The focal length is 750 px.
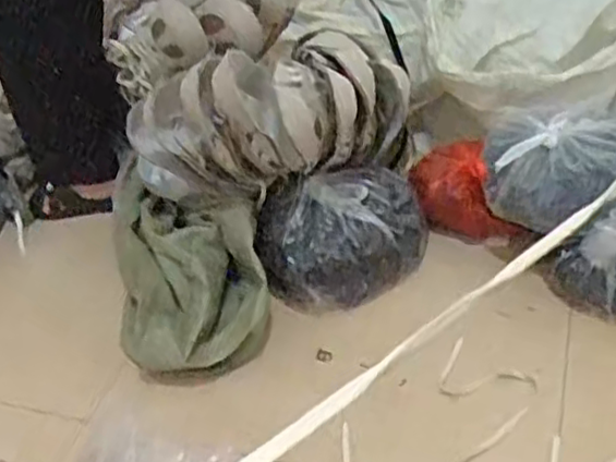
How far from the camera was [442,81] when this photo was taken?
3.978 feet

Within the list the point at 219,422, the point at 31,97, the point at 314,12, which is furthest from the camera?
the point at 314,12

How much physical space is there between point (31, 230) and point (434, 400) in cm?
83.7

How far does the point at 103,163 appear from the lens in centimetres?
135.3

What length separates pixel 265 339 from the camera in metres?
1.103

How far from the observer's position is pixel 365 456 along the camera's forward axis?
89.2 centimetres

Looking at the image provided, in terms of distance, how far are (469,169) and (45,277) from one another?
79.3 centimetres

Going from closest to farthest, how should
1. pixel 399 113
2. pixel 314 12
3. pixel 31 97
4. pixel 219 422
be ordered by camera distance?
pixel 219 422, pixel 399 113, pixel 31 97, pixel 314 12

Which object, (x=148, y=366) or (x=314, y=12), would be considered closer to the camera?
(x=148, y=366)

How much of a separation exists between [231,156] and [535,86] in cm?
48.7

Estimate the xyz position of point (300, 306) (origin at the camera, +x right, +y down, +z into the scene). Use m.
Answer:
(-0.011, 0.113, 1.119)

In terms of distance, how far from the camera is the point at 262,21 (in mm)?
1208

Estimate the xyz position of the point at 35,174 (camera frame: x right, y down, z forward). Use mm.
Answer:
(-518, -107, 1441)

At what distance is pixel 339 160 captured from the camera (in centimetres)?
115.4

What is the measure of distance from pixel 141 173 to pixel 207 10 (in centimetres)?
30.4

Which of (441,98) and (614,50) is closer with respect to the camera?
(614,50)

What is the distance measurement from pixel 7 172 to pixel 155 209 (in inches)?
16.14

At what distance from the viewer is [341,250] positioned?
1.088 meters

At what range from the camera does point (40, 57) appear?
4.175ft

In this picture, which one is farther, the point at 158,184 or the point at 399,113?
the point at 158,184

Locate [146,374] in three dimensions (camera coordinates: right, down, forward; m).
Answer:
(-0.229, 0.204, 1.073)

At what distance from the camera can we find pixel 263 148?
1.161 meters

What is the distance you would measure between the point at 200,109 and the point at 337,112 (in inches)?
8.06
